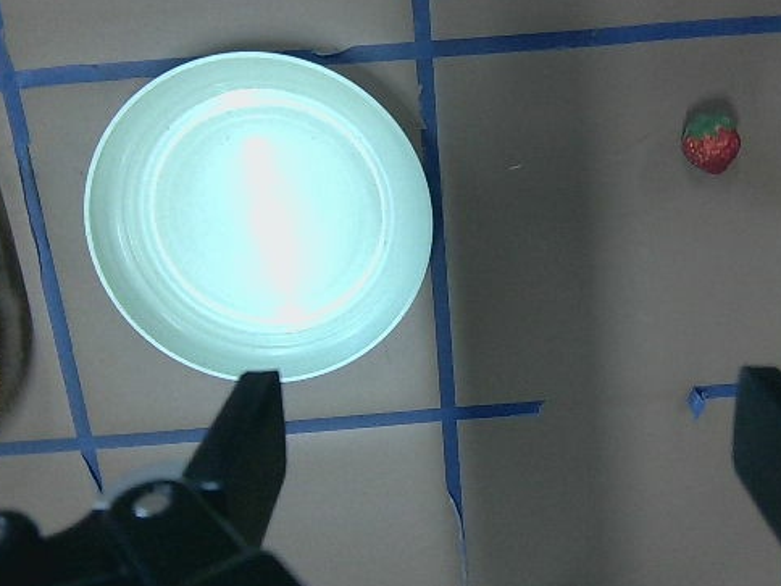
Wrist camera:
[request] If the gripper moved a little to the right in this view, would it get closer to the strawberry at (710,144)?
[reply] Yes
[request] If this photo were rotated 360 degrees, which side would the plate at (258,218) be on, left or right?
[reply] Left
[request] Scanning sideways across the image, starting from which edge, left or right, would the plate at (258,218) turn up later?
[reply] Right
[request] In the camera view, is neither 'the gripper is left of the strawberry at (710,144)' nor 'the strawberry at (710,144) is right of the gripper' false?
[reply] Yes
